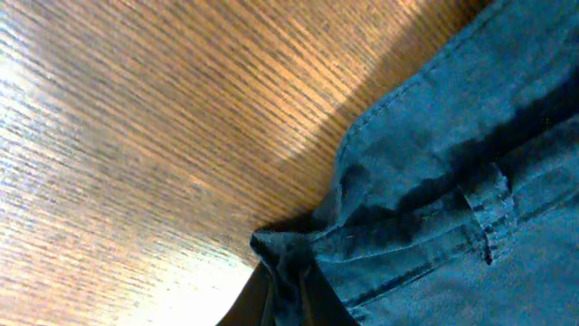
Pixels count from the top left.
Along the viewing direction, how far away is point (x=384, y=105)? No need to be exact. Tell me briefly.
8 cm.

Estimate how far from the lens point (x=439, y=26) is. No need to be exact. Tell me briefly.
Around 8 cm.

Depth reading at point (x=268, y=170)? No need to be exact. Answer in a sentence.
It's roughly 9 cm from the lens.

